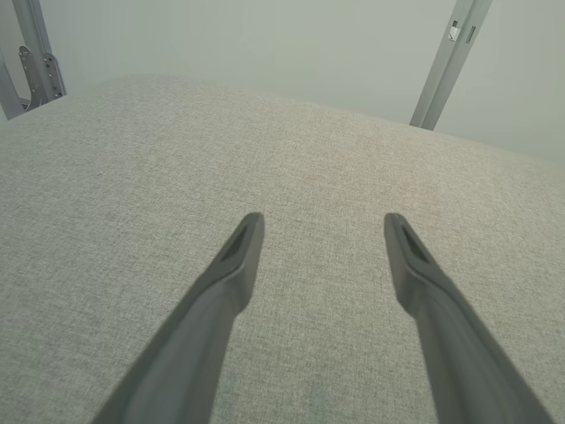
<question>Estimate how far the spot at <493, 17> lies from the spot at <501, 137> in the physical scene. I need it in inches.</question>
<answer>11.5 in</answer>
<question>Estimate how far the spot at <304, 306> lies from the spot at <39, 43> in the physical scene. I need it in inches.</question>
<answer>41.8 in</answer>
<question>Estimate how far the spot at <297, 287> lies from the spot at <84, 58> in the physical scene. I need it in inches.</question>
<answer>38.7 in</answer>
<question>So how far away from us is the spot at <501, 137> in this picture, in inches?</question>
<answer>28.0 in</answer>
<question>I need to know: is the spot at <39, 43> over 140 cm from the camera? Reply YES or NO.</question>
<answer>NO</answer>
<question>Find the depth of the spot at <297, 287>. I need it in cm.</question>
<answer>19.7 cm</answer>
